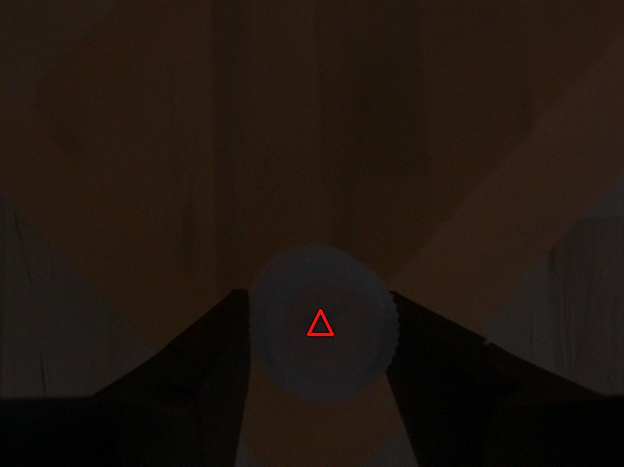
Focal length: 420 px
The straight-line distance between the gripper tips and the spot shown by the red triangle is 1.6 cm.
